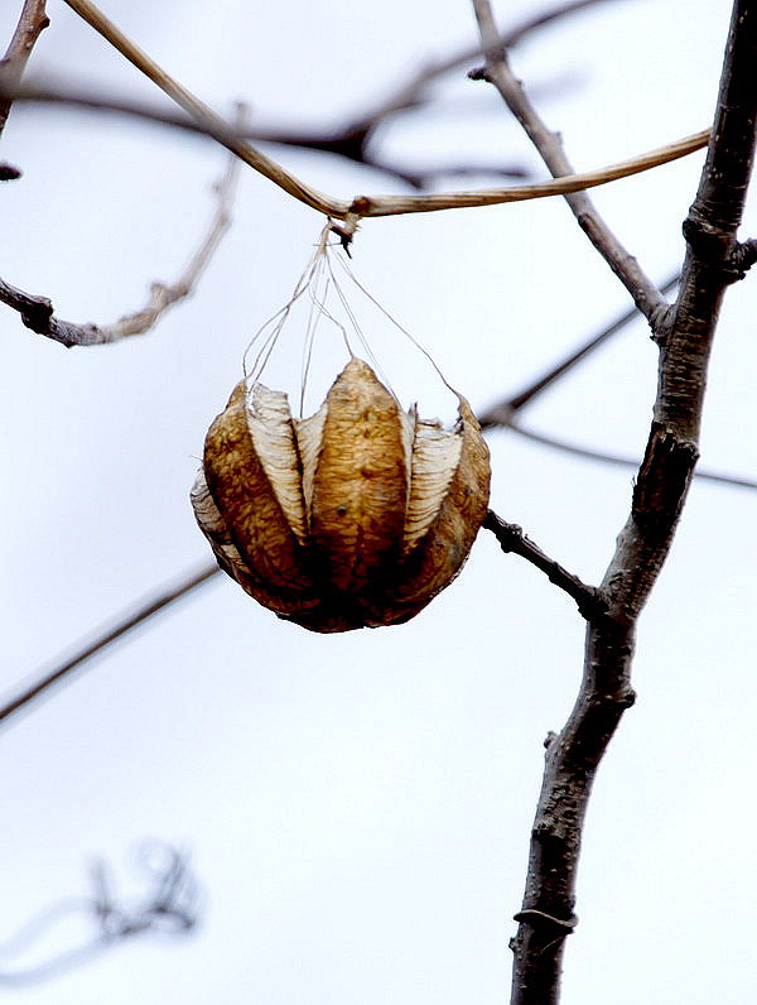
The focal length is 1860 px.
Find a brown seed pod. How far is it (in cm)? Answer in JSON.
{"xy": [341, 503], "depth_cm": 27.0}
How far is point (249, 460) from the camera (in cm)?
27.4
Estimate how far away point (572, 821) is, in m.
0.293
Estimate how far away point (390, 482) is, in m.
0.271
